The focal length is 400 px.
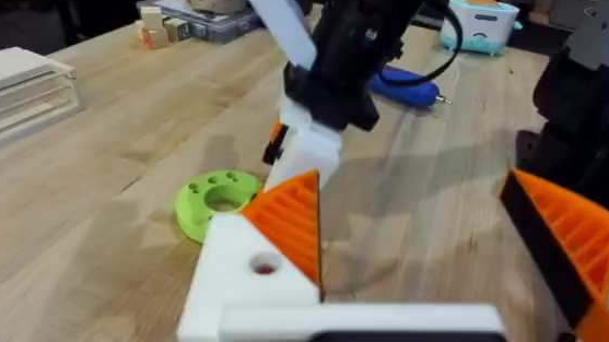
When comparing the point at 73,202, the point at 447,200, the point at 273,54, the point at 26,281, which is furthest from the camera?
the point at 273,54

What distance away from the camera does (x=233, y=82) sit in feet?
1.977

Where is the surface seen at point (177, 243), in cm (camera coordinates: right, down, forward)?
(-11.1, 6.3, 35.5)

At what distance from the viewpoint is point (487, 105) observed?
61.9 cm

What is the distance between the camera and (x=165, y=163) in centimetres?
44.0

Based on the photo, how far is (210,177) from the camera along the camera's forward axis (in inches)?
15.61

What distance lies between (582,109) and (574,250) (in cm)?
29.7

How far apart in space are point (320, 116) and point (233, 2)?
1.777 ft

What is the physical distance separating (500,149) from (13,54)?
62.8 cm

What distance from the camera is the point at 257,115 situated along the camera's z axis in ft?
1.754

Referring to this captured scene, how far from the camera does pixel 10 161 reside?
1.386 ft

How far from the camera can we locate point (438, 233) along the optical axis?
39.0 cm

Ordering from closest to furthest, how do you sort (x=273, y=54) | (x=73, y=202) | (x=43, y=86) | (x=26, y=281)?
(x=26, y=281)
(x=73, y=202)
(x=43, y=86)
(x=273, y=54)

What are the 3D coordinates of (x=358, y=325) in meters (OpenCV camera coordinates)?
(0.013, 0.038, 0.098)

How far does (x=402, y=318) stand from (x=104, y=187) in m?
0.377

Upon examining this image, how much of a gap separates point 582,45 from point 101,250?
47.6 cm

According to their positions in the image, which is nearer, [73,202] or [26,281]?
[26,281]

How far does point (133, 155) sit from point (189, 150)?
0.193 feet

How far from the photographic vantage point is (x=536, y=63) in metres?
0.783

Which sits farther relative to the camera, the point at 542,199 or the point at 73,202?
the point at 73,202

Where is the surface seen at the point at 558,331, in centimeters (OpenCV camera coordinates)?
(20.3, 12.8, 31.2)

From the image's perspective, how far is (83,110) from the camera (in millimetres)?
508

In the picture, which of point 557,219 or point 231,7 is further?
point 231,7
